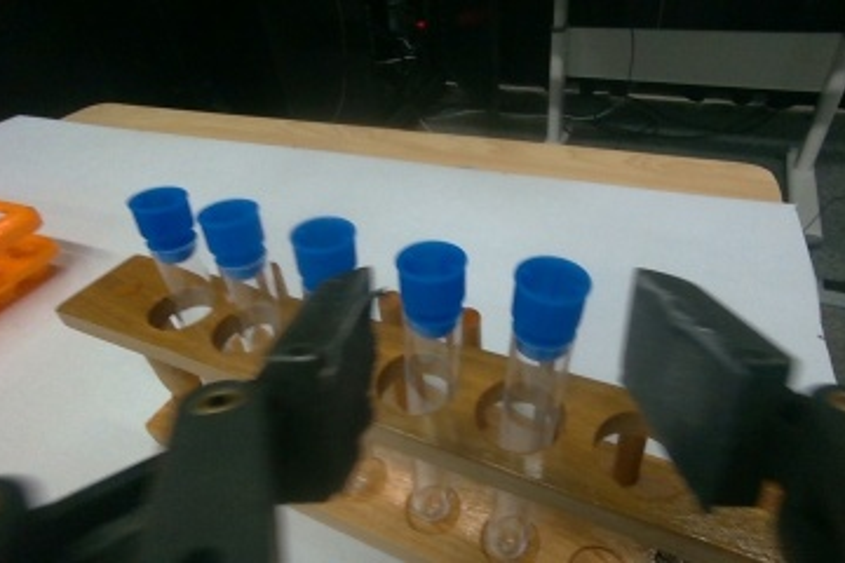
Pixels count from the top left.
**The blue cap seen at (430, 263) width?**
Approximately 1.4 cm.

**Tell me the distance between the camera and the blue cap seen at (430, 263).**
Approximately 11.9 cm.

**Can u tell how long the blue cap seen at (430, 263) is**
Approximately 2.2 cm.

